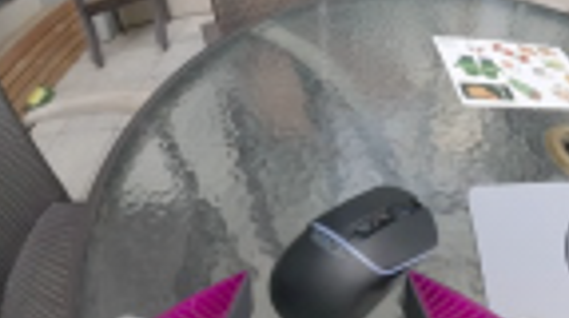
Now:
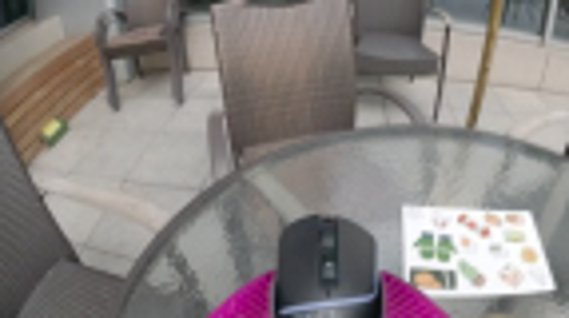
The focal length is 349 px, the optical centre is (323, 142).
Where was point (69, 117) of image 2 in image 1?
[54, 83]
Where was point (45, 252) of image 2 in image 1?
[36, 196]
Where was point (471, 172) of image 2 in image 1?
[492, 18]
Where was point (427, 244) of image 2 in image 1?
[469, 64]
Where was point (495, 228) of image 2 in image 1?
[532, 57]
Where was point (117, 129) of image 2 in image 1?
[103, 83]
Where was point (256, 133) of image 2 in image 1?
hidden
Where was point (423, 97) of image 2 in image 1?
hidden
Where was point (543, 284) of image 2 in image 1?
out of view
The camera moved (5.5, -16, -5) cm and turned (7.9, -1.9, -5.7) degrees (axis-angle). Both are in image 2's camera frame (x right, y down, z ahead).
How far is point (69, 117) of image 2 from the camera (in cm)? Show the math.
Match in image 1: (54, 83)
Lens distortion: too large to triangulate
Depth ≈ 220.4 cm
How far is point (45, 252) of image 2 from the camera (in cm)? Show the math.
Match in image 1: (36, 196)
Lens distortion: too large to triangulate
Depth ≈ 69.0 cm
